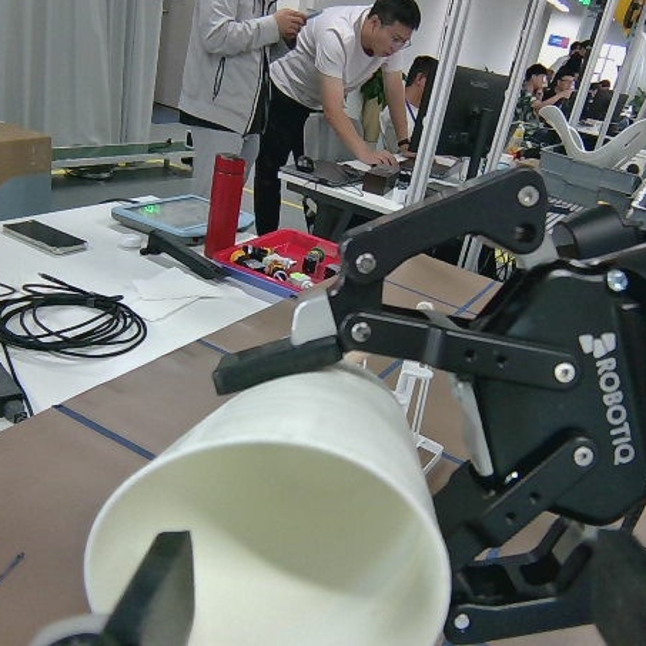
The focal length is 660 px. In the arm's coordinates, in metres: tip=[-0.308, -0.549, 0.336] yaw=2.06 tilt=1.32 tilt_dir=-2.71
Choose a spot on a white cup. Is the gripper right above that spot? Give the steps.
White cup: at (295, 488)
Where the gripper would land: (378, 618)
Error right in the picture ≈ -0.027 m
Error up in the picture ≈ 0.021 m
Picture right, in the arm's axes = (cos(yaw), sin(yaw)) = (cos(2.06), sin(2.06)) = (-0.470, 0.883)
Picture up, in the arm's axes = (-sin(yaw), cos(yaw)) = (-0.883, -0.470)
Move = error right × picture right + error up × picture up = -0.027 × (-0.470, 0.883) + 0.021 × (-0.883, -0.470) = (-0.006, -0.034) m
New position = tip + move = (-0.308, -0.549) + (-0.006, -0.034) = (-0.314, -0.583) m
Distance to move = √((-0.006)² + (-0.034)²) = 0.035 m
Lined up (within 0.02 m)? 0.035 ≥ 0.02, so no
